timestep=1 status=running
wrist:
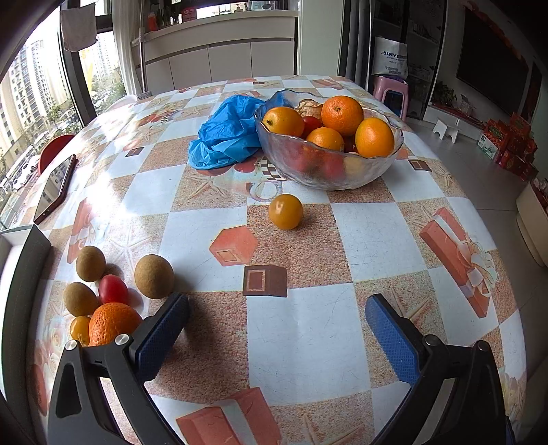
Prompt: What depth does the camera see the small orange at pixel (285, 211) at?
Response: Approximately 13.2 centimetres.

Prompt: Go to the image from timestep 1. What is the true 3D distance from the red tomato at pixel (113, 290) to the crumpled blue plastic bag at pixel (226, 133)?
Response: Approximately 15.8 centimetres.

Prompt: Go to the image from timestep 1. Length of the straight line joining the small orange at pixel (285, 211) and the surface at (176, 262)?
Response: Approximately 7.9 centimetres.

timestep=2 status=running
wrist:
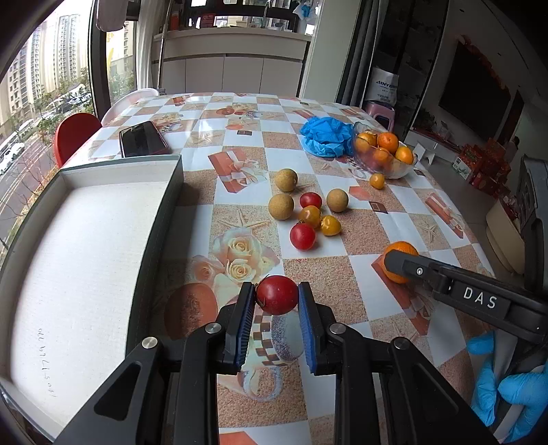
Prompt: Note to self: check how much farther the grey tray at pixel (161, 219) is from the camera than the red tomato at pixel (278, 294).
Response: Approximately 5.2 centimetres.

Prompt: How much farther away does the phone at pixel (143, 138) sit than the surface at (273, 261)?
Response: Approximately 9.8 centimetres.

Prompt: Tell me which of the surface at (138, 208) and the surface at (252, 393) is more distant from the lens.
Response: The surface at (138, 208).

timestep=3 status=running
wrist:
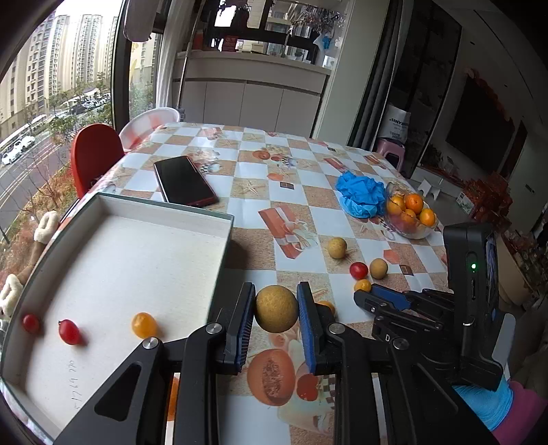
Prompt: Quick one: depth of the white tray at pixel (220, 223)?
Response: Approximately 23.5 centimetres.

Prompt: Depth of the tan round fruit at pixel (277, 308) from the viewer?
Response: Approximately 10.1 centimetres.

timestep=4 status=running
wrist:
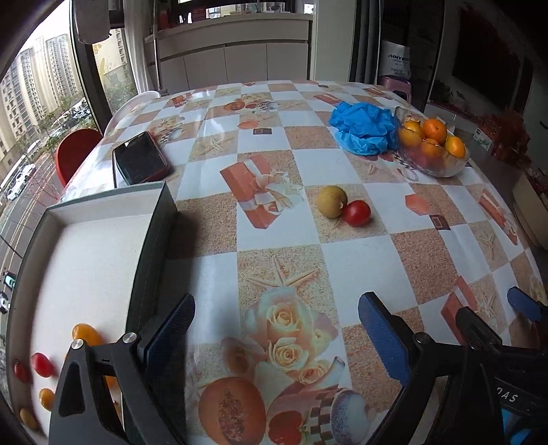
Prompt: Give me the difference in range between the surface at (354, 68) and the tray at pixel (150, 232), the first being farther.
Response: Approximately 93.0 centimetres.

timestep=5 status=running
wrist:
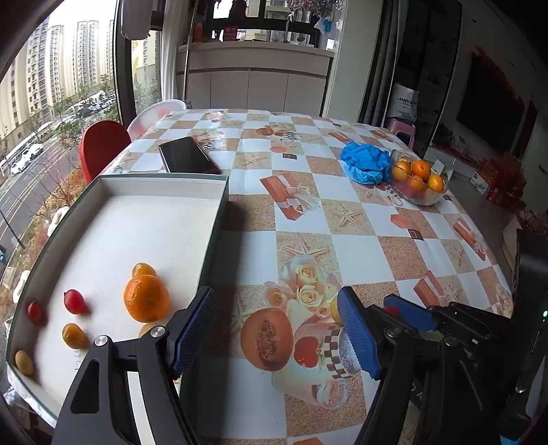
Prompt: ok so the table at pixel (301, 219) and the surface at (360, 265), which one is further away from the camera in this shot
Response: The table at pixel (301, 219).

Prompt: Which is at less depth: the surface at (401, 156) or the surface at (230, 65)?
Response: The surface at (401, 156).

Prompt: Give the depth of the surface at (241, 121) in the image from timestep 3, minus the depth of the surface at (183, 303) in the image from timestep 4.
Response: 134.4 centimetres.

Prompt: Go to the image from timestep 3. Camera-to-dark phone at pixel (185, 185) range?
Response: Approximately 30.2 centimetres.

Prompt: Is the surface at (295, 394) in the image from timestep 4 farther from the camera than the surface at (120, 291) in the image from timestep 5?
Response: No.

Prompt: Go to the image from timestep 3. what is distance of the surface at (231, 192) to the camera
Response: Approximately 32.6 centimetres.

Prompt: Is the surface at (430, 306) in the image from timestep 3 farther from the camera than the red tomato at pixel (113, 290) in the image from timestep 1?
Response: Yes.

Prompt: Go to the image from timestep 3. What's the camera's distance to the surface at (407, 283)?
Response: Approximately 25.5 centimetres.

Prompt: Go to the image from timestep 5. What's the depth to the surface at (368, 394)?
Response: Approximately 12.0 centimetres.

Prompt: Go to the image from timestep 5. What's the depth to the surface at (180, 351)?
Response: Approximately 6.5 centimetres.

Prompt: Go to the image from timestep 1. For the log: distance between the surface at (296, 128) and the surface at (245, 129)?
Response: Approximately 5.1 centimetres.

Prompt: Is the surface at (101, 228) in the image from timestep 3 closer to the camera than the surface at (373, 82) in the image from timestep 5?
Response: Yes.

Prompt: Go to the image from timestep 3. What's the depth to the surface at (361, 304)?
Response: Approximately 20.6 centimetres.

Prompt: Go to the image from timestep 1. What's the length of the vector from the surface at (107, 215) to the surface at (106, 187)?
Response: Approximately 5.4 centimetres.

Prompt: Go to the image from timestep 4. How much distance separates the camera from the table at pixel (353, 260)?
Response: Approximately 15.1 centimetres.

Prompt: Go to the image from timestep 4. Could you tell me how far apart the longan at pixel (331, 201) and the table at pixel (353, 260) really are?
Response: Approximately 4.8 centimetres.

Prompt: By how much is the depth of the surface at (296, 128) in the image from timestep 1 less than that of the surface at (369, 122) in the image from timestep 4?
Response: 7.6 centimetres.

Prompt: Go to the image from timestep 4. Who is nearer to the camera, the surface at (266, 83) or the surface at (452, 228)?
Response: The surface at (452, 228).

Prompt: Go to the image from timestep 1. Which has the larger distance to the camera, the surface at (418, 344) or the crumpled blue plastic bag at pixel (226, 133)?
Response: The crumpled blue plastic bag at pixel (226, 133).

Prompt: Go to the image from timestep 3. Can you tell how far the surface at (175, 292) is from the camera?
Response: Approximately 18.4 centimetres.

